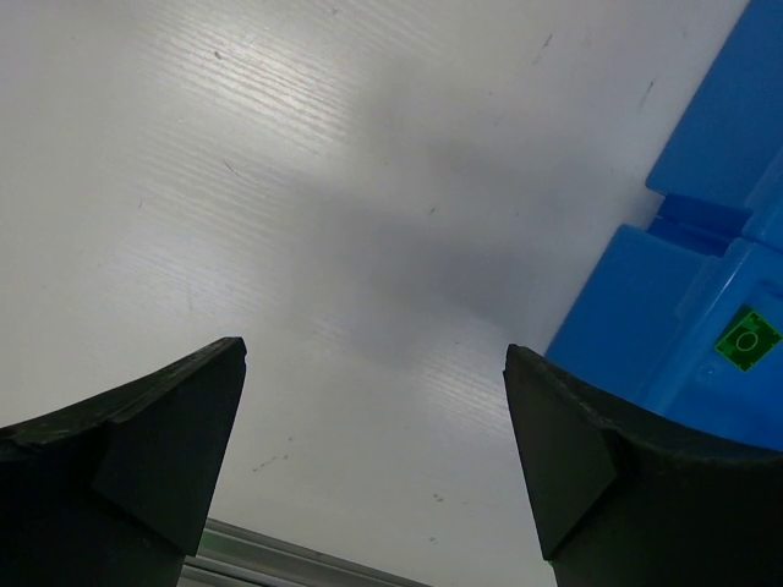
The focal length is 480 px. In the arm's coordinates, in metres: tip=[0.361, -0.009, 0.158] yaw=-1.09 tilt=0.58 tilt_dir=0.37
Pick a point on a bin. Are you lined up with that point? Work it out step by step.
Bin: at (685, 306)
Where the gripper would land: (364, 251)
Offset right in the picture ≈ 0.132 m
Offset up in the picture ≈ -0.002 m
Picture right, in the arm's axes = (cos(yaw), sin(yaw)) = (cos(-1.09), sin(-1.09)) = (0.462, -0.887)
Picture up, in the arm's axes = (-sin(yaw), cos(yaw)) = (0.887, 0.462)
Move = offset right × picture right + offset up × picture up = 0.132 × (0.462, -0.887) + (-0.002) × (0.887, 0.462) = (0.059, -0.118) m
Target = tip + move = (0.361, -0.009) + (0.059, -0.118) = (0.420, -0.127) m
Distance to move = √(0.059² + (-0.118)²) = 0.132 m
Lined up (within 0.02 m)? 0.132 ≥ 0.02, so no
